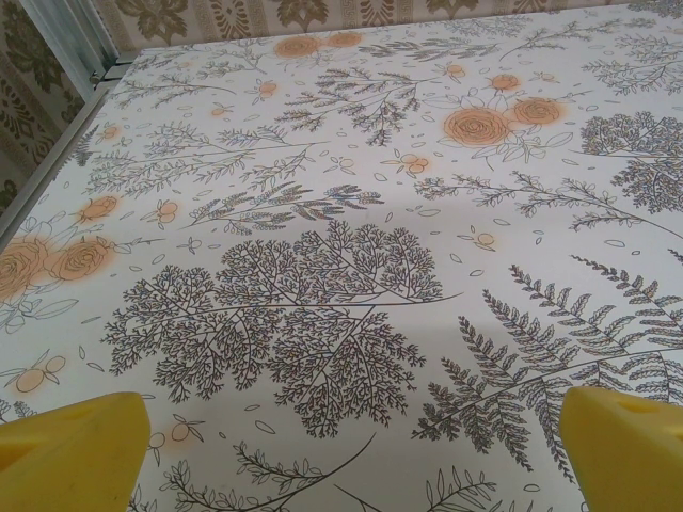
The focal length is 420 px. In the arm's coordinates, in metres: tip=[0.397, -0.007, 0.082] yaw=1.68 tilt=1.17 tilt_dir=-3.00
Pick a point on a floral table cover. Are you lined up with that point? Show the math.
Floral table cover: pixel (352, 251)
Where the gripper would land if it went straight down: (369, 480)
Error right in the image ≈ -0.003 m
Error up in the image ≈ 0.102 m
Image right, in the arm's axes = (cos(yaw), sin(yaw)) = (cos(1.68), sin(1.68)) = (-0.109, 0.994)
Image up, in the arm's axes = (-sin(yaw), cos(yaw)) = (-0.994, -0.109)
Move = error right × image right + error up × image up = -0.003 × (-0.109, 0.994) + 0.102 × (-0.994, -0.109) = (-0.101, -0.014) m
New position = tip + move = (0.397, -0.007) + (-0.101, -0.014) = (0.296, -0.021) m
Length of the move = √((-0.101)² + (-0.014)²) = 0.102 m
Lined up (within 0.02 m)? 0.102 ≥ 0.02, so no
